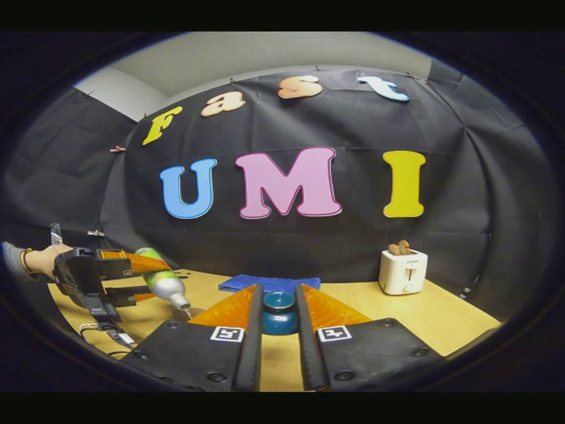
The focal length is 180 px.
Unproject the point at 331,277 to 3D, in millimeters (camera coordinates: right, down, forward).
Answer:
(187, 276, 617)

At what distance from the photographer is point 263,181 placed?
643 mm

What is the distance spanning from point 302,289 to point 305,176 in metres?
0.516

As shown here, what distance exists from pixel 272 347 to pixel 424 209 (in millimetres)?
661

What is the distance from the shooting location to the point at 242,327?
74mm

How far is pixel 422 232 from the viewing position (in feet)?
1.592

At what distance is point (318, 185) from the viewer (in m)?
0.588

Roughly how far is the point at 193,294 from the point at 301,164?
664 mm

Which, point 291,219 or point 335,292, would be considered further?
point 291,219

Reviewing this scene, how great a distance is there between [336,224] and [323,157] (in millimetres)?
263

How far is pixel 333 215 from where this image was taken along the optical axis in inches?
23.11

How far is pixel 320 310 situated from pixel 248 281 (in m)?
0.654

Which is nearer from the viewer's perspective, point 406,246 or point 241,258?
point 406,246

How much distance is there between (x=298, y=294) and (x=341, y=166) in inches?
21.02

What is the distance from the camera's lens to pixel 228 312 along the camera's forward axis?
0.090 m

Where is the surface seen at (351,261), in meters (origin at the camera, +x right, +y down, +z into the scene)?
(0.252, 0.199, 0.587)

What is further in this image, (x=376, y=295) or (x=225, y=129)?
(x=225, y=129)

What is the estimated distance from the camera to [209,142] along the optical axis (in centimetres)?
69.1

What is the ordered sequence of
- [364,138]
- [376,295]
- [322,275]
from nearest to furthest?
[376,295]
[364,138]
[322,275]

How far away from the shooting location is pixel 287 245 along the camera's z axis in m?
0.653

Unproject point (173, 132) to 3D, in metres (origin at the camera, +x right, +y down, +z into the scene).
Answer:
(-0.568, -0.503, 0.709)

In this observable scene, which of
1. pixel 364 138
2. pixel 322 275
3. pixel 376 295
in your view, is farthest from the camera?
pixel 322 275

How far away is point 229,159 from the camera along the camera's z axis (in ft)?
2.204
